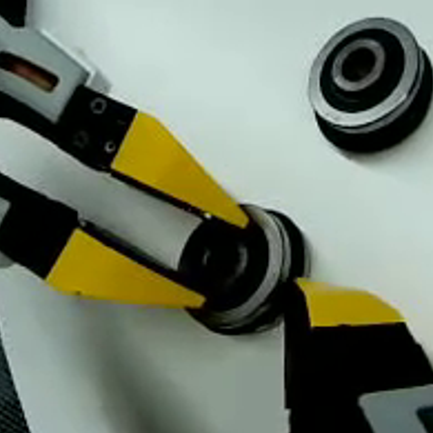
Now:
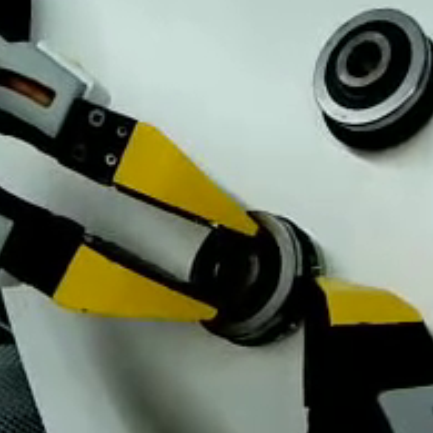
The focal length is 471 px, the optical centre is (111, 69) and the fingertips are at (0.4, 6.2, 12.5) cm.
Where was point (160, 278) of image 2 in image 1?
[150, 265]
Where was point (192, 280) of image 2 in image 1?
[180, 268]
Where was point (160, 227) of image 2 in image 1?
[152, 215]
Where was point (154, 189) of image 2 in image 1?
[150, 178]
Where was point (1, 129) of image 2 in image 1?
out of view
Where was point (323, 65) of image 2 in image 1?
[318, 68]
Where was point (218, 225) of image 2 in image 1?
[210, 215]
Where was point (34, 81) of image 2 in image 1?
[37, 66]
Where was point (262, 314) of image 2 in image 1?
[249, 304]
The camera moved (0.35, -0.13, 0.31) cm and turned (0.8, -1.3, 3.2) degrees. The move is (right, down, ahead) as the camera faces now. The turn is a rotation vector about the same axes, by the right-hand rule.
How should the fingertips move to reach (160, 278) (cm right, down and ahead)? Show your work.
Match in image 1: (150, 265)
Lens distortion: large, but it mostly cancels out here
Without the rotation = (150, 265) rotated by (-0.8, 1.3, -3.2) degrees = (172, 270)
Parallax in x = 172 - 160 = 12 px
Pixels from centre = 172 - 111 = 61 px
Depth = (focal length * move right - pixels from centre * move ahead) / parallax = (471 * 0.35 - 61 * 0.31) / 12 = (164.85 - 18.91) / 12 = 145.94 / 12 = 12.2 cm
Right of the camera ~ 1.4 cm
Down from the camera ~ 5.9 cm
Offset = (right, down, depth) - fingertips = (1.4, 5.9, 12.2) - (0.4, 6.2, 12.5) = (1.0, -0.3, -0.3) cm
If I closed now, would that point be between the fingertips? yes
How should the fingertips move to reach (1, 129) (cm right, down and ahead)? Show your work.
Match in image 1: out of view, so can't triangulate
Estimated depth ~ 16.3 cm
Right of the camera ~ -3.9 cm
Down from the camera ~ 2.2 cm
Offset = (right, down, depth) - fingertips = (-3.9, 2.2, 16.3) - (0.4, 6.2, 12.5) = (-4.3, -4.0, 3.8) cm
If I closed now, would that point be between the fingertips? no
